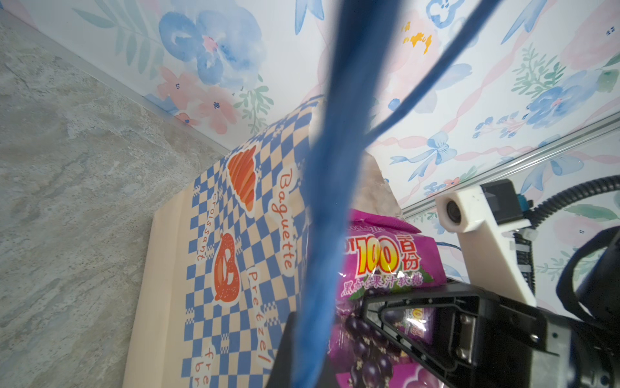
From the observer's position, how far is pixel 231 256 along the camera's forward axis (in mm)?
160

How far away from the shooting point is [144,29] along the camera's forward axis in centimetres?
31.4

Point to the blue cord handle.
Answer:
[335,168]

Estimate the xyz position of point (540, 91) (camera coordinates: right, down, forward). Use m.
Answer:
(0.563, -0.241, 0.517)

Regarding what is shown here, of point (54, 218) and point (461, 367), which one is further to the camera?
point (54, 218)

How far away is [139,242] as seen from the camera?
0.902 ft

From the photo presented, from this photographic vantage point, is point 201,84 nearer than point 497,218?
No

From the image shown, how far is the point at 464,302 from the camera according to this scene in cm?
15.8

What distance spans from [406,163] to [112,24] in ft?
2.256

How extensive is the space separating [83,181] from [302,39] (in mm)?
359

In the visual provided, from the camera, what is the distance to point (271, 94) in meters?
0.423

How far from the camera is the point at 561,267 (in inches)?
23.19

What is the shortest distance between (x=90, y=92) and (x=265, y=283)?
0.374 meters

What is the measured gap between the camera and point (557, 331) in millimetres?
126

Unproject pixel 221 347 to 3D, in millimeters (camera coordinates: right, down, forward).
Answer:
(-57, 95, 148)

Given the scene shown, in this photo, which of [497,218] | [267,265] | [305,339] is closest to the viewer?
[305,339]

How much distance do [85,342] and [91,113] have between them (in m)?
0.264

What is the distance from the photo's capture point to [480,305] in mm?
152
